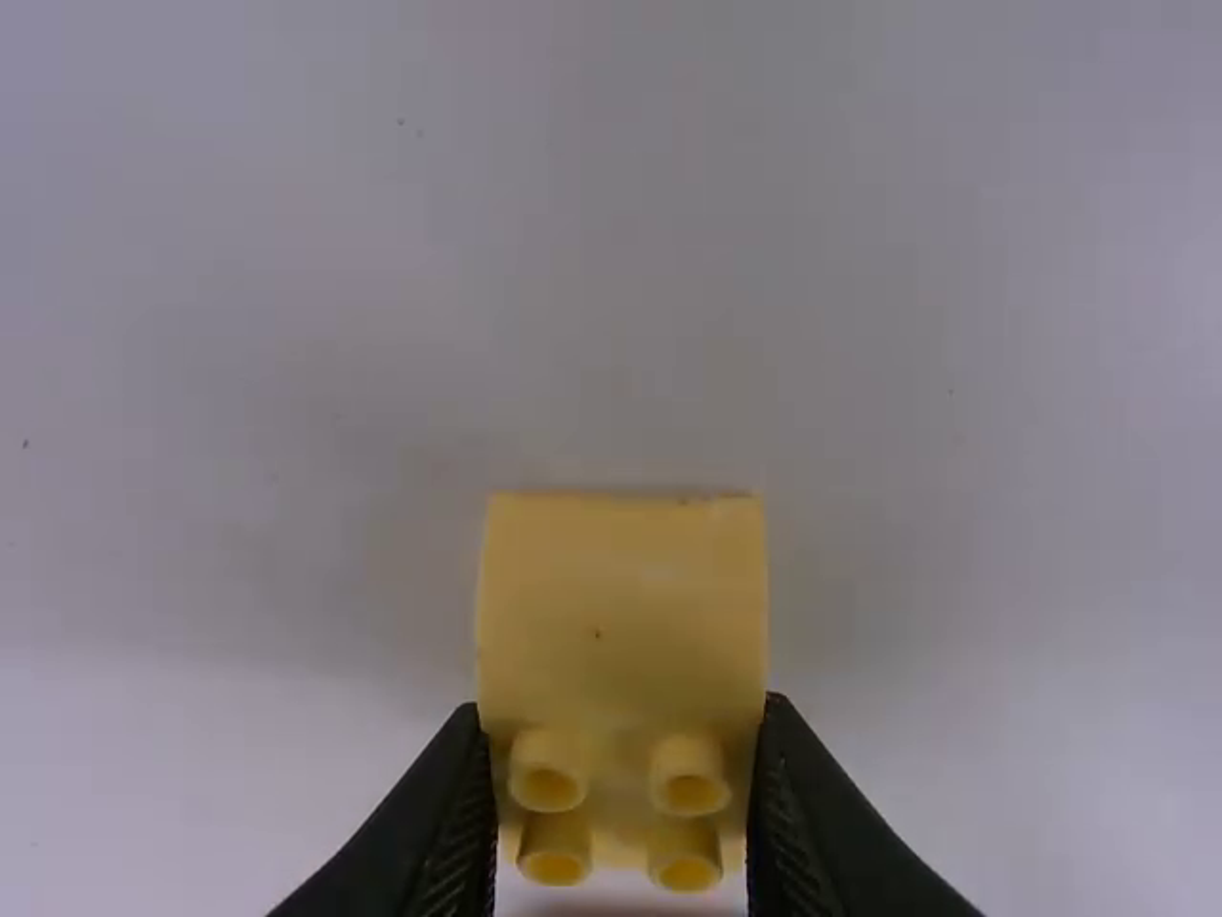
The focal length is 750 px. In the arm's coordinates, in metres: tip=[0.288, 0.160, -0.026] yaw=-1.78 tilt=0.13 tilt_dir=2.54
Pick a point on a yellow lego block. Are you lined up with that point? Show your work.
Yellow lego block: at (621, 612)
Spot straight below the gripper: (622, 673)
Gap right in the picture: about 0.001 m
Gap up in the picture: about 0.021 m
Picture right, in the arm's axes = (cos(yaw), sin(yaw)) = (cos(-1.78), sin(-1.78)) = (-0.208, -0.978)
Picture up, in the arm's axes = (-sin(yaw), cos(yaw)) = (0.978, -0.208)
Move = gap right * picture right + gap up * picture up = 0.001 * (-0.208, -0.978) + 0.021 * (0.978, -0.208) = (0.020, -0.005) m
Target = tip + move = (0.288, 0.160) + (0.020, -0.005) = (0.308, 0.155) m
Length of the move = sqrt(0.020^2 + (-0.005)^2) = 0.021 m
Lined up (within 0.02 m)? 0.021 >= 0.02, so no
